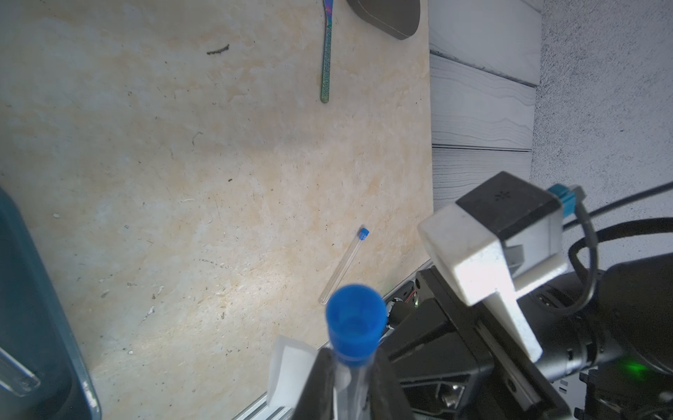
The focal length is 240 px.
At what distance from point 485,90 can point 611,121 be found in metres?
0.243

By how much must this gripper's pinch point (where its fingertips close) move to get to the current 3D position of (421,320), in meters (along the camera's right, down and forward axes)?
(0.049, 0.008, 0.056)

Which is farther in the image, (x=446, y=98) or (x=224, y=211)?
(x=446, y=98)

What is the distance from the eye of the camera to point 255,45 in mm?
298

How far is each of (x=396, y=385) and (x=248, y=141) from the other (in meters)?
0.309

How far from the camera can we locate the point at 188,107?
25.8 cm

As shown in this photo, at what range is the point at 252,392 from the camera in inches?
13.84

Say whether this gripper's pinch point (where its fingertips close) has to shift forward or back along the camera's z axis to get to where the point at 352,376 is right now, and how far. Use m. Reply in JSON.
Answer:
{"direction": "back", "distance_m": 0.022}

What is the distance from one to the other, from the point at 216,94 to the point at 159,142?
0.267 ft

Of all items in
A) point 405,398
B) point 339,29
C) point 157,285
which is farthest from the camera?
point 339,29

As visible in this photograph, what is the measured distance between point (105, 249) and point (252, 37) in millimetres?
277

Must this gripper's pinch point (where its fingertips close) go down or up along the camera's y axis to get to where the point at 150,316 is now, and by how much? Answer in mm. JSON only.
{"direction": "down", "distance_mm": 45}

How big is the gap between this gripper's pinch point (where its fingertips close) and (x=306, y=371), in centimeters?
6.1

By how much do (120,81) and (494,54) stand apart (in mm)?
694

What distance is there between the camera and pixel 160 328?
10.35 inches

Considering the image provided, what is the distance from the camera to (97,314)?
0.227 m

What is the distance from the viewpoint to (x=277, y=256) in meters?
0.353

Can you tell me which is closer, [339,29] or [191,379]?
[191,379]

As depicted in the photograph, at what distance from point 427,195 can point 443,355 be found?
1.855 feet

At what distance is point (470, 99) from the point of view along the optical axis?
60.6cm

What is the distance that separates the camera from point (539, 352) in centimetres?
11.9

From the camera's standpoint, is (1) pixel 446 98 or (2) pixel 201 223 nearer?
(2) pixel 201 223

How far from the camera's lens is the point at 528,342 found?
0.373ft

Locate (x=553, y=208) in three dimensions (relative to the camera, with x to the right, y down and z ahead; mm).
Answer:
(76, -5, 85)

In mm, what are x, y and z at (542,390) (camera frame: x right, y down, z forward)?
(94, 75, 111)

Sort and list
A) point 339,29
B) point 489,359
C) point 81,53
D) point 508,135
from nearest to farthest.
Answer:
point 489,359 < point 81,53 < point 339,29 < point 508,135

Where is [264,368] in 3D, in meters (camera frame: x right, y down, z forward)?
(-0.123, 0.209, 0.359)
